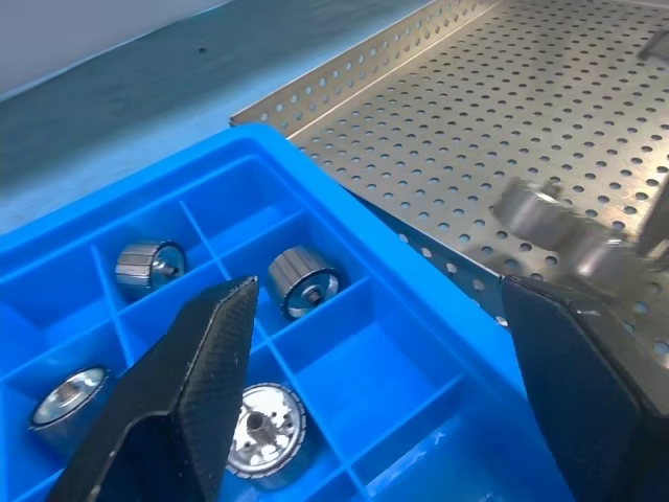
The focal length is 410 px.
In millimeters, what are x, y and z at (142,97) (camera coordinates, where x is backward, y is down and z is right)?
(-412, -159, -194)

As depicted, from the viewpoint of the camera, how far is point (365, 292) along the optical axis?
17.6 cm

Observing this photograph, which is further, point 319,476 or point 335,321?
point 335,321

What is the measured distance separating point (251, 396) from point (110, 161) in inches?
11.08

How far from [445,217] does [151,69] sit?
385 mm

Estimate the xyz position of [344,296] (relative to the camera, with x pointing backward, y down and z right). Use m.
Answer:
(-0.170, 0.018, 0.005)

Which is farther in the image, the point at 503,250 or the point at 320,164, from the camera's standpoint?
the point at 320,164

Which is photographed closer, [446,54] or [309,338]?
[309,338]

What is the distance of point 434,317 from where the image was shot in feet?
0.460

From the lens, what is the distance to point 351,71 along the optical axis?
33.9 cm

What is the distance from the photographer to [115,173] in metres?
0.333

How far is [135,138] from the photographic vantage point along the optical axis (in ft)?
1.195

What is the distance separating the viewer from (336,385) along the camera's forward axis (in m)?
0.179

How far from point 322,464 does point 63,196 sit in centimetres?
30.0

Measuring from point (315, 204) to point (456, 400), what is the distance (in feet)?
0.331

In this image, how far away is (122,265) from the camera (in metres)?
0.203

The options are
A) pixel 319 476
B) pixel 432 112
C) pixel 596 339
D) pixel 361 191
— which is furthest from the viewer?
pixel 432 112

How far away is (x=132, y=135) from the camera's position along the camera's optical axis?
0.368 meters

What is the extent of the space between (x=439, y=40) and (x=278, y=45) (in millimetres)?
171

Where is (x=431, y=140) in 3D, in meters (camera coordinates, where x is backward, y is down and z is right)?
(-0.296, -0.082, 0.071)

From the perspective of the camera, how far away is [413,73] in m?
0.366

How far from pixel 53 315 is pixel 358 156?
21.1 centimetres

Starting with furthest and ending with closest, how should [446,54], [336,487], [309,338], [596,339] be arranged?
1. [446,54]
2. [309,338]
3. [336,487]
4. [596,339]
